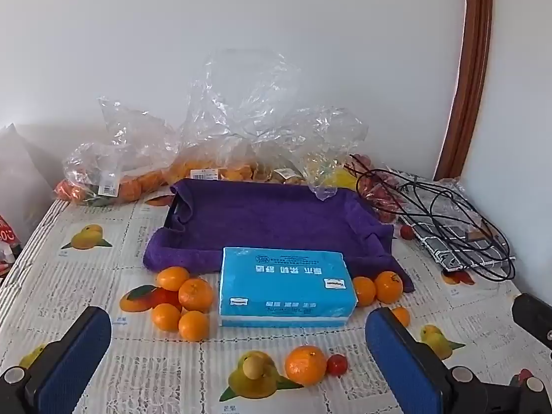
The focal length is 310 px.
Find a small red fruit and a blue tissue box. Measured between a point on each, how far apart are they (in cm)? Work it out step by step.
Small red fruit: at (336, 364), depth ≈ 29.1 cm
Blue tissue box: at (267, 288), depth ≈ 32.4 cm
Offset in the image plane ≈ 10.9 cm
Depth offset = 32.4 - 29.1 = 3.3 cm
Distance = sqrt(offset in the image plane^2 + depth offset^2) = sqrt(10.9^2 + 3.3^2) = 11.4 cm
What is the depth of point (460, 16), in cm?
48.9
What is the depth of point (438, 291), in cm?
39.6
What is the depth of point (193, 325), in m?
0.315
